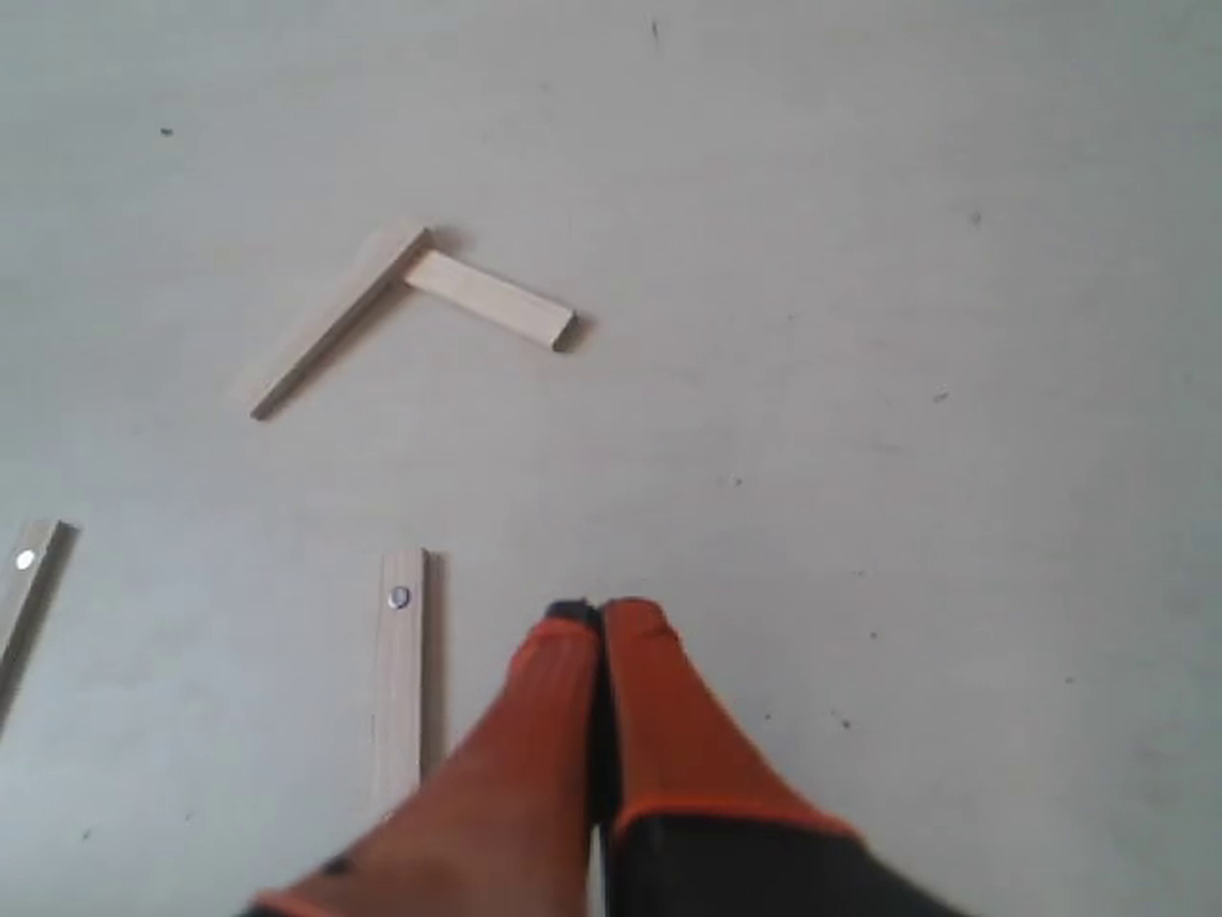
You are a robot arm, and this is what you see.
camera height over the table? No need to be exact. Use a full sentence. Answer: The camera is 306 mm above the table.
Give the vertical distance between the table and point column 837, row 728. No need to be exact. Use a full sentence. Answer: Measured up from the table, point column 837, row 728 is at 0 mm.
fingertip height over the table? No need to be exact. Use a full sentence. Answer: The tool tip's height over the table is 188 mm.
